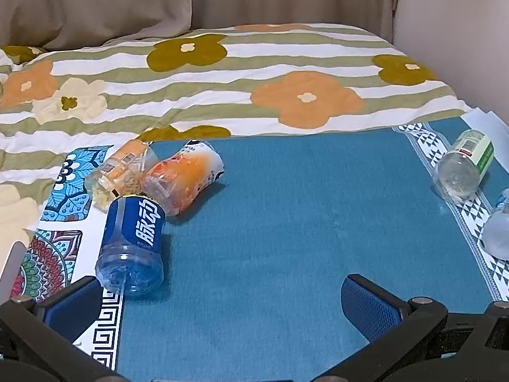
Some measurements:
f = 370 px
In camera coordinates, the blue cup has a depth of 0.322 metres.
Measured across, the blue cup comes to 0.057 metres.
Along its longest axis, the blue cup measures 0.100 metres.
